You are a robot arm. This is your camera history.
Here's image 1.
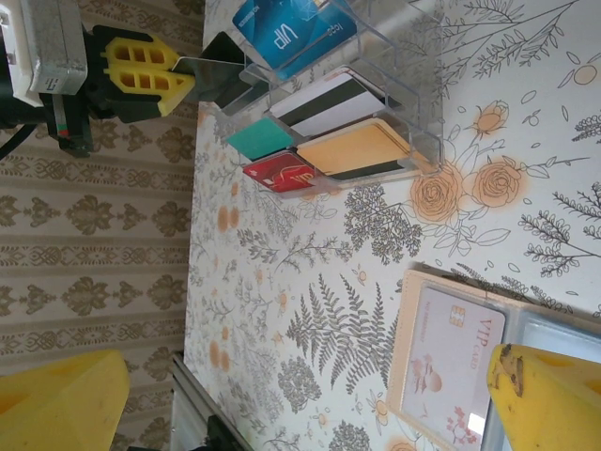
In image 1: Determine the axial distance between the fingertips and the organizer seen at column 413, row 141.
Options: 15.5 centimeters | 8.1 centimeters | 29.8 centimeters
15.5 centimeters

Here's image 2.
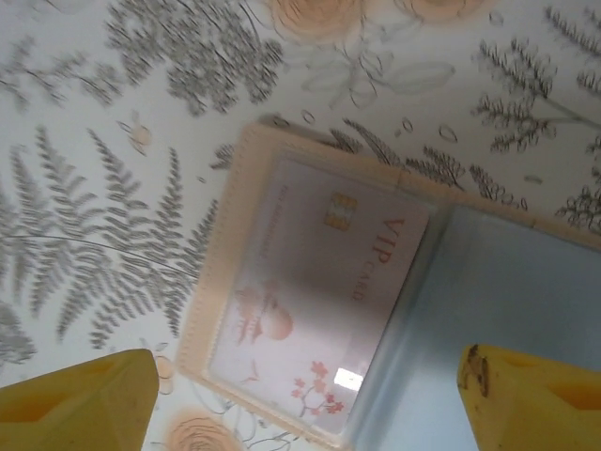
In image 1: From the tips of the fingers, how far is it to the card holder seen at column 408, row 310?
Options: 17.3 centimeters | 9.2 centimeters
17.3 centimeters

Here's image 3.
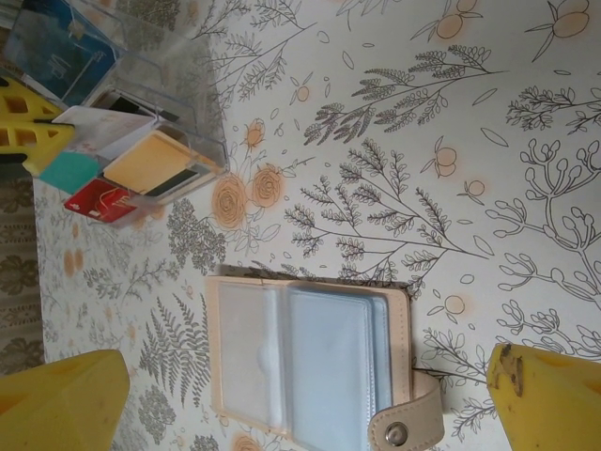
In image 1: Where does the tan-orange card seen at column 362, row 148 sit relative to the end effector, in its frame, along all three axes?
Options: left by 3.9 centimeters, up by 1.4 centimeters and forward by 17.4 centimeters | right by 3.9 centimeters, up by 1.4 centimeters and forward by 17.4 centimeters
right by 3.9 centimeters, up by 1.4 centimeters and forward by 17.4 centimeters

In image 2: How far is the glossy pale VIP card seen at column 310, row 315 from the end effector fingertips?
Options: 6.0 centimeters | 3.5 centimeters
3.5 centimeters

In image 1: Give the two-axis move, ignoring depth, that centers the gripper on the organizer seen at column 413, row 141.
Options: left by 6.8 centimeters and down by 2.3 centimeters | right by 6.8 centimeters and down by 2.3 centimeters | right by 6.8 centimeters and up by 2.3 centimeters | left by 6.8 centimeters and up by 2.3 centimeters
right by 6.8 centimeters and up by 2.3 centimeters

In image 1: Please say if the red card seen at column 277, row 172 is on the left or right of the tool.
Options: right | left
left

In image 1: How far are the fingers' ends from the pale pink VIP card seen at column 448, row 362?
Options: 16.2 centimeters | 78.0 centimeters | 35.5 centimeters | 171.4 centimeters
16.2 centimeters

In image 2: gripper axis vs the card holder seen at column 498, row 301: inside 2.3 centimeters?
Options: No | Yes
No

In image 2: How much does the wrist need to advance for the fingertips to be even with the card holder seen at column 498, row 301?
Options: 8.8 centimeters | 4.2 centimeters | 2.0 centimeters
2.0 centimeters

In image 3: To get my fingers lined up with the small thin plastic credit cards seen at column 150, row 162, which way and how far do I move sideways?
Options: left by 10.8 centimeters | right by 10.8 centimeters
left by 10.8 centimeters

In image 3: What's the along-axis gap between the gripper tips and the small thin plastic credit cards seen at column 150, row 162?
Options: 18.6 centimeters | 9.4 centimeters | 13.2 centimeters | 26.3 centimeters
18.6 centimeters

